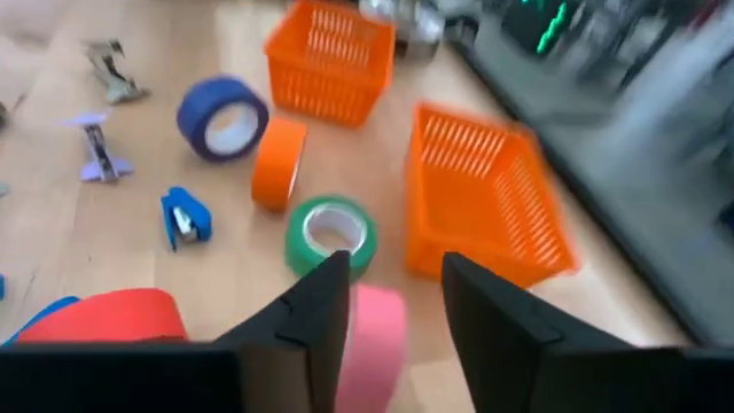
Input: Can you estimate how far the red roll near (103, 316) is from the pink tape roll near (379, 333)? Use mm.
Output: I'd say 113 millimetres.
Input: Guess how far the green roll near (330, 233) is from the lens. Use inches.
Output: That's 10.9 inches.
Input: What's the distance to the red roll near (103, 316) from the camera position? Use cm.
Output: Close to 14.4 centimetres.
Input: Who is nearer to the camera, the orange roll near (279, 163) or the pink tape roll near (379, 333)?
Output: The pink tape roll is closer.
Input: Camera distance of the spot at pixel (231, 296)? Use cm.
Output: Looks like 22.6 centimetres.
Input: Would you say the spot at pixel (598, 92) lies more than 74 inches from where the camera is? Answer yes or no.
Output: Yes
